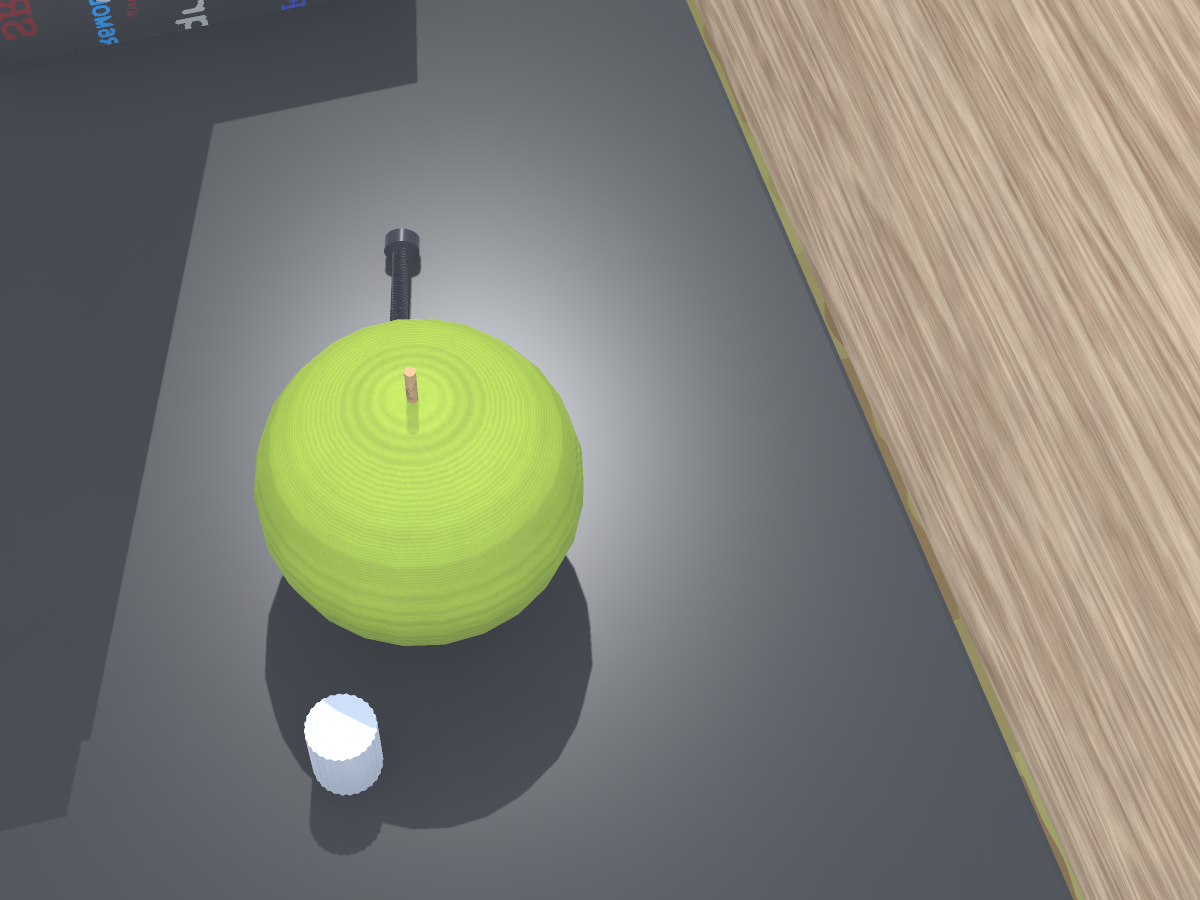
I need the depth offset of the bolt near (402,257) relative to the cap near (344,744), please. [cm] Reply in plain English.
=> Roughly 8.8 cm farther from the camera.
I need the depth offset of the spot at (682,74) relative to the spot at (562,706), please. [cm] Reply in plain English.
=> Roughly 10.7 cm farther from the camera.
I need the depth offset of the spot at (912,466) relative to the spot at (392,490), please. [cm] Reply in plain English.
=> Roughly 115.7 cm farther from the camera.
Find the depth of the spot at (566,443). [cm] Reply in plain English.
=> The camera is 42.4 cm from the spot at (566,443).
